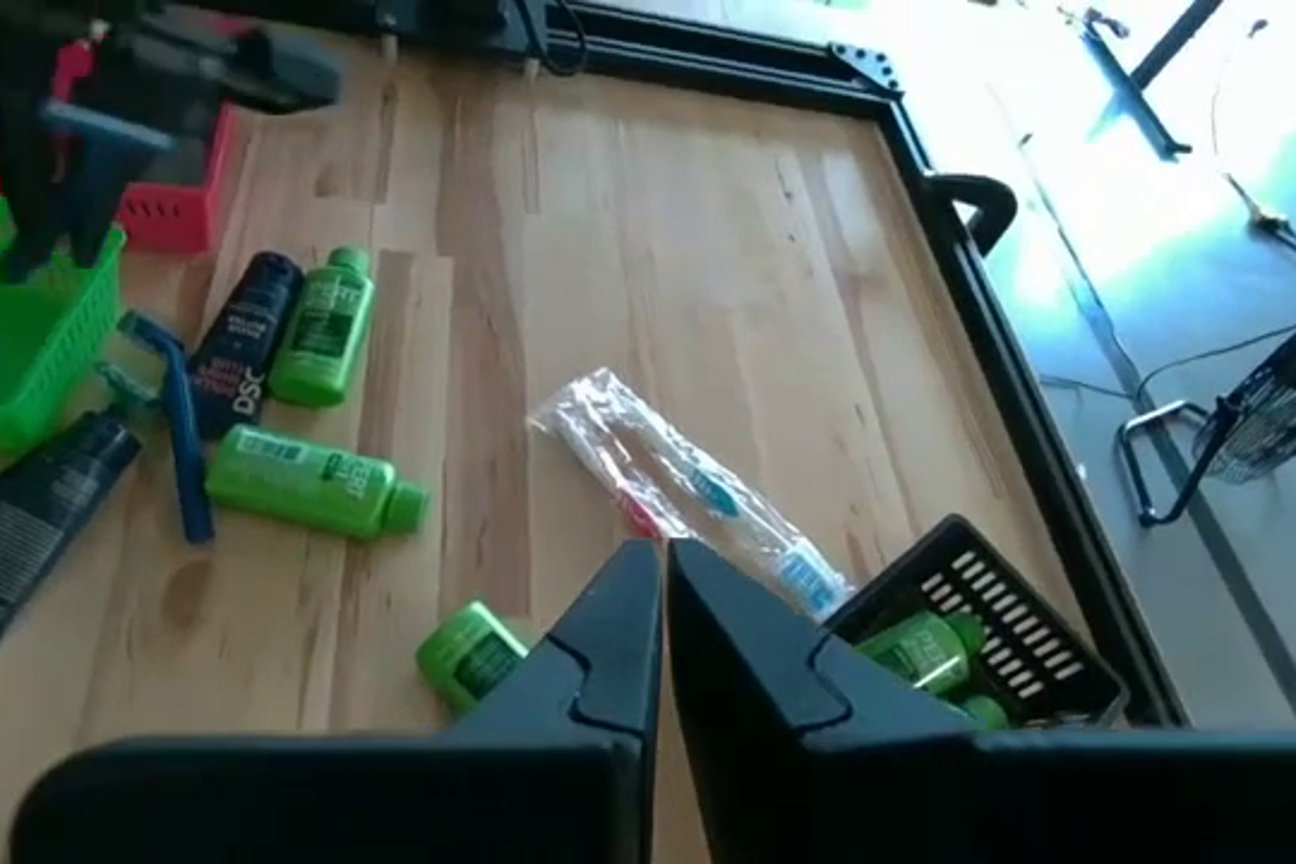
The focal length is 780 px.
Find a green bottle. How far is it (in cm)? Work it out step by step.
Location: (286, 478)
Opposite edges: (214, 460), (423, 512)
Size in the image = sqrt((423 - 214)^2 + (512 - 460)^2) = 215 px
True size: about 9.6 cm
Distance = focal length * true size / size in the image = 780 * 9.6 / 215 = 34.8 cm
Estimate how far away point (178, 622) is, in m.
0.33
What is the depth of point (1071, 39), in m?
2.96
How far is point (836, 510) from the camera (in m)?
0.44
